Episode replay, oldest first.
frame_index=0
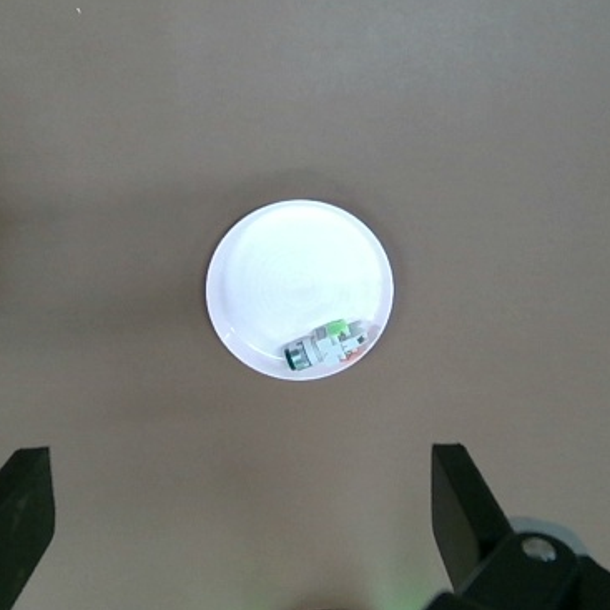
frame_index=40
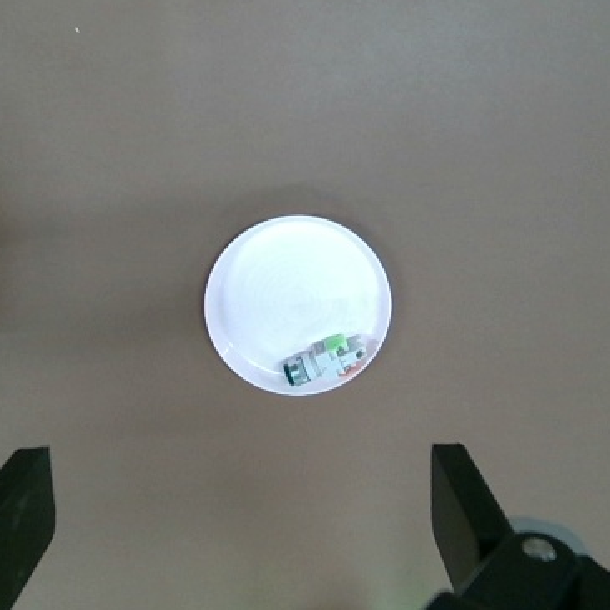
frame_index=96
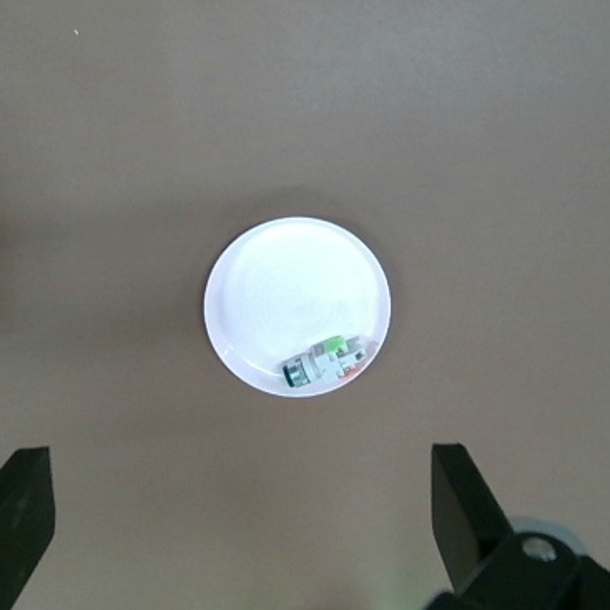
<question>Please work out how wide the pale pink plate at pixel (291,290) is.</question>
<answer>~18.6 cm</answer>
